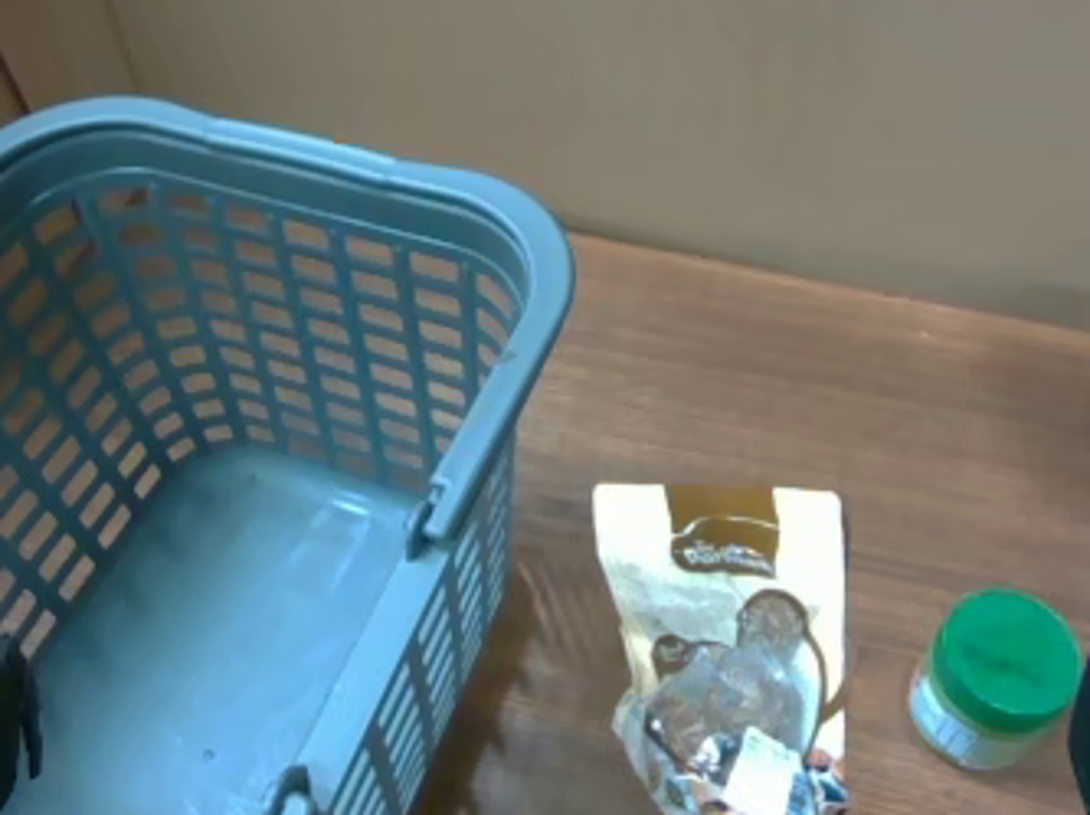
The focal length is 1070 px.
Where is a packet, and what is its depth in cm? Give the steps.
Pixel: (721, 554)
Edges: (625, 696), (841, 690)
Apparent size = √((841 - 625)² + (696 - 690)²) = 216 px
Actual size ≈ 12.2 cm
Depth = focal length × actual size / apparent size = 1070 × 12.2 / 216 = 60.4 cm
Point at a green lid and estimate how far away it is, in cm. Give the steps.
Pixel: (1006, 656)
Edges: (973, 717), (1043, 606)
Apparent size = √((1043 - 973)² + (717 - 606)²) = 131 px
Actual size ≈ 6.8 cm
Depth = focal length × actual size / apparent size = 1070 × 6.8 / 131 = 55.5 cm
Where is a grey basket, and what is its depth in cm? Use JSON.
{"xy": [119, 433], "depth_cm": 61.9}
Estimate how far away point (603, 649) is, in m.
0.62
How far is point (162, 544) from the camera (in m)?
0.64
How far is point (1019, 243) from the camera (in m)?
0.74
